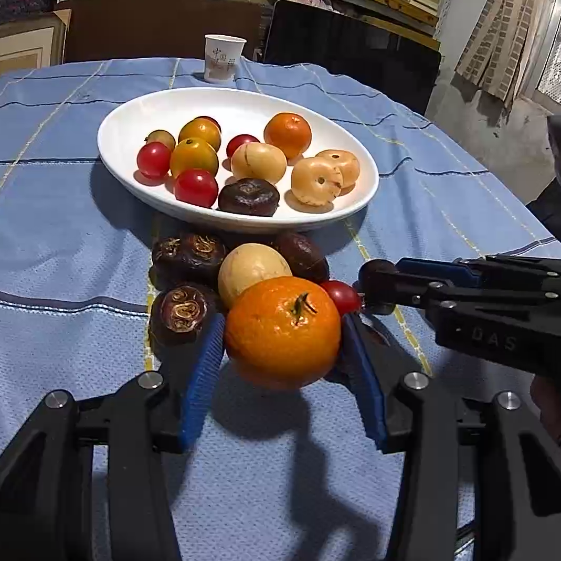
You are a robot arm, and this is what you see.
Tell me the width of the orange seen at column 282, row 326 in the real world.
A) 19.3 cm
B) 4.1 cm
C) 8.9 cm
B)
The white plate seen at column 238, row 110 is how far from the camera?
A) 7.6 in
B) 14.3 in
B)
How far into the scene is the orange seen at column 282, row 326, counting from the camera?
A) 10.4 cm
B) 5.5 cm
A)
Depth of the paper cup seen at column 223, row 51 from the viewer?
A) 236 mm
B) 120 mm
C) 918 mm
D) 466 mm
D)
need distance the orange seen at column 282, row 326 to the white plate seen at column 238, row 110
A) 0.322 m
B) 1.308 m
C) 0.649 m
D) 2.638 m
A)
